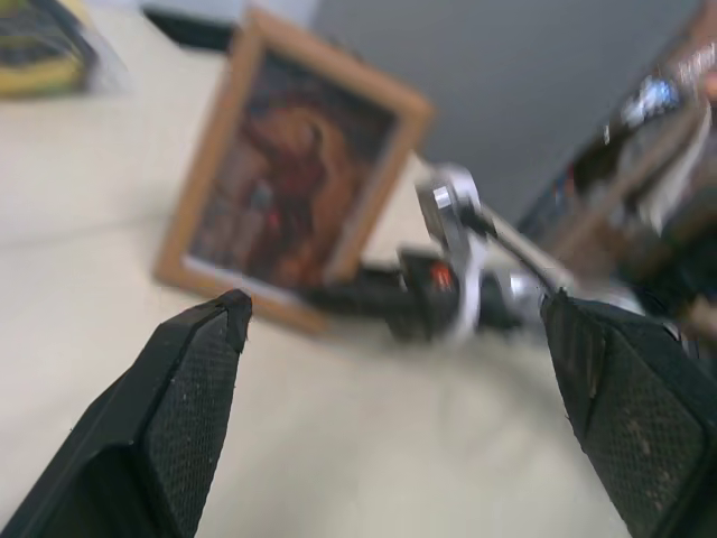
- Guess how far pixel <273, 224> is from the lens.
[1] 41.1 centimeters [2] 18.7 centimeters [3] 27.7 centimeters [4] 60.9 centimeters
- [3] 27.7 centimeters
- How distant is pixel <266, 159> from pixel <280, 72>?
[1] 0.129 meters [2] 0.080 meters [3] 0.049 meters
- [3] 0.049 meters
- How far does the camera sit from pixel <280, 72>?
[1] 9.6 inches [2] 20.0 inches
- [1] 9.6 inches
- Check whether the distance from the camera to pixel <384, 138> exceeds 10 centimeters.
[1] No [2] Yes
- [2] Yes
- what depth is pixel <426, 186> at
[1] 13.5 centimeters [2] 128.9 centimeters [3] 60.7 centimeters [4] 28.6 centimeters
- [4] 28.6 centimeters
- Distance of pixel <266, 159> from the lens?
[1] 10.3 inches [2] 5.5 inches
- [1] 10.3 inches
